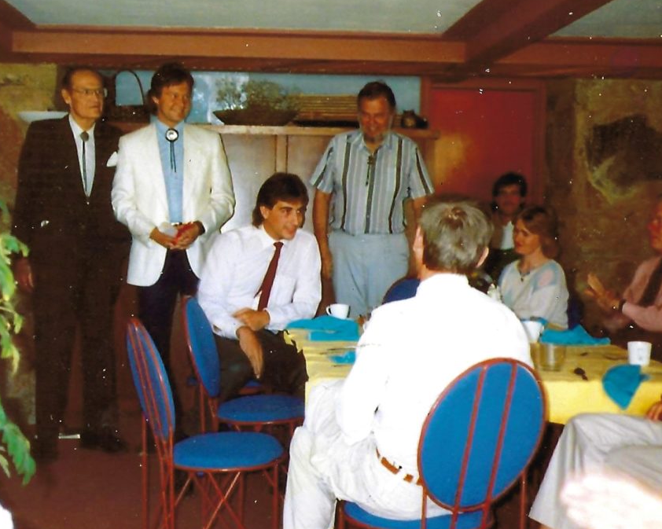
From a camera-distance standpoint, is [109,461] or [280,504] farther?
[109,461]

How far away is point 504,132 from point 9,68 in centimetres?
334

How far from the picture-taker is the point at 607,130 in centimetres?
552

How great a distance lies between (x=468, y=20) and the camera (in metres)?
4.35

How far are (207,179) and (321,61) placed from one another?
1.23 metres

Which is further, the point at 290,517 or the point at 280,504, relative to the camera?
the point at 280,504

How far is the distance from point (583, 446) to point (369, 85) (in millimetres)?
2385

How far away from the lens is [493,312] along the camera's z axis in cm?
209

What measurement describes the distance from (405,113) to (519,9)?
3.88 feet

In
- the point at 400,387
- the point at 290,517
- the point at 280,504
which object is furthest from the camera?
the point at 280,504

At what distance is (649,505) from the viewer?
1209mm

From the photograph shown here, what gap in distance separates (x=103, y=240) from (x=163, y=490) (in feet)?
5.21

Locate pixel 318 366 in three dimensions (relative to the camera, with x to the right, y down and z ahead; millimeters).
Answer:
(-38, 316, 2551)

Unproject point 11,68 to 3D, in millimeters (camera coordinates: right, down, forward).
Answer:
(-1891, -1158, 4857)

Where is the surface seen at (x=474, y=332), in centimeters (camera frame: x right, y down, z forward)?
(35, 17, 204)

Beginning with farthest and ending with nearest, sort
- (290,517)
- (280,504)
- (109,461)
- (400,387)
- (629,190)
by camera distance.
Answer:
(629,190)
(109,461)
(280,504)
(290,517)
(400,387)

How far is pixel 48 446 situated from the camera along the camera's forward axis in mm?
3985

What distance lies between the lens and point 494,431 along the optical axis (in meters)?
1.99

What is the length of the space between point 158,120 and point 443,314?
2397 millimetres

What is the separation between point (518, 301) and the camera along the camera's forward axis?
12.2ft

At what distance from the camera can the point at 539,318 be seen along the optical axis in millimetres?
3269

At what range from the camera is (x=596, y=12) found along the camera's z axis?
13.9 feet
